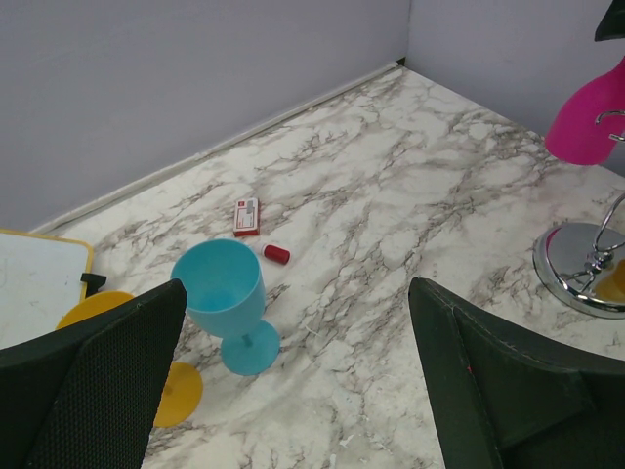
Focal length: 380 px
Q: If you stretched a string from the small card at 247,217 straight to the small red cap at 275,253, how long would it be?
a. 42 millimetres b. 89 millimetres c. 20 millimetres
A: b. 89 millimetres
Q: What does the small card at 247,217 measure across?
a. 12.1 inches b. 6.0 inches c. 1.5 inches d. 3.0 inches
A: c. 1.5 inches
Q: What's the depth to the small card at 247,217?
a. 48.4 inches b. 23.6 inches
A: b. 23.6 inches
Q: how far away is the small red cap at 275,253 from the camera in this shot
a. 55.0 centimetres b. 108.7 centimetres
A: a. 55.0 centimetres
